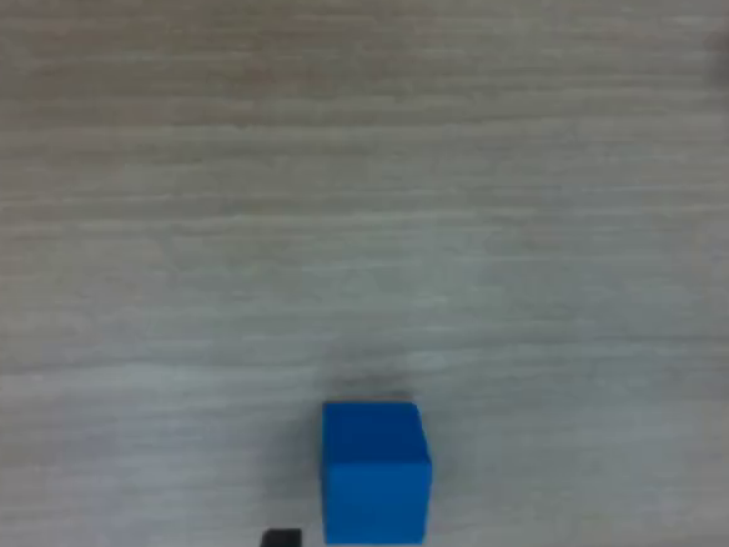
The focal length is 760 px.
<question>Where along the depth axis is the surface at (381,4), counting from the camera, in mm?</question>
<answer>approximately 162 millimetres</answer>
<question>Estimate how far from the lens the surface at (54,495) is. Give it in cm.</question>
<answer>approximately 21 centimetres</answer>
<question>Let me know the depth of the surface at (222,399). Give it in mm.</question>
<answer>approximately 198 millimetres</answer>
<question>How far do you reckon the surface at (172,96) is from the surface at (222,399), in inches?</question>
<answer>approximately 3 inches</answer>
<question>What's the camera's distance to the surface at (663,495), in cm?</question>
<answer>approximately 23 centimetres</answer>
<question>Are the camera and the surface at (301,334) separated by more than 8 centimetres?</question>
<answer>yes</answer>
